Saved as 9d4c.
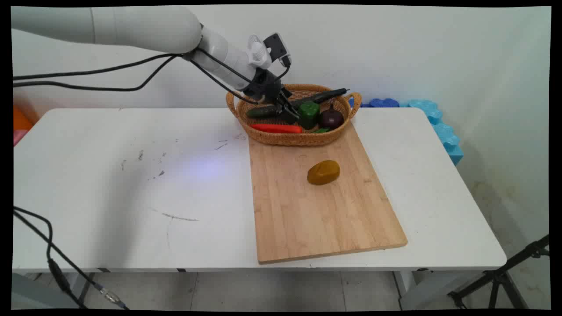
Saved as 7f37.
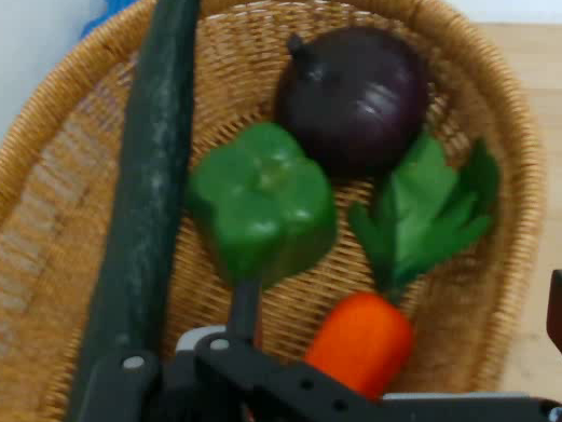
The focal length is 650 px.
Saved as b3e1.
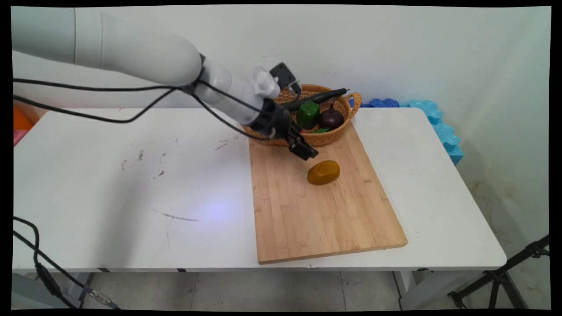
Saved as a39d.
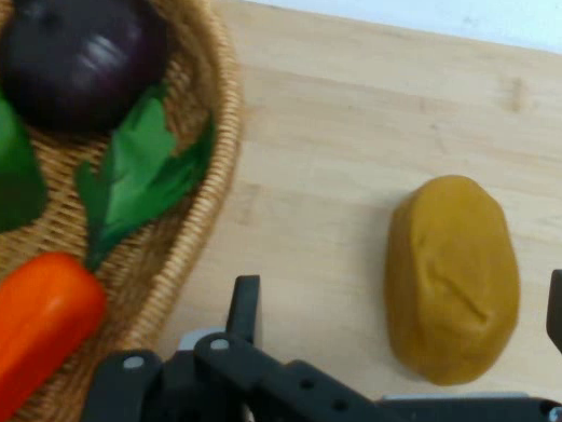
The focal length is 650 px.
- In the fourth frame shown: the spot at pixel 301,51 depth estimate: 39.6 cm
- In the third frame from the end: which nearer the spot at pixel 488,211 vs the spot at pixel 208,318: the spot at pixel 488,211
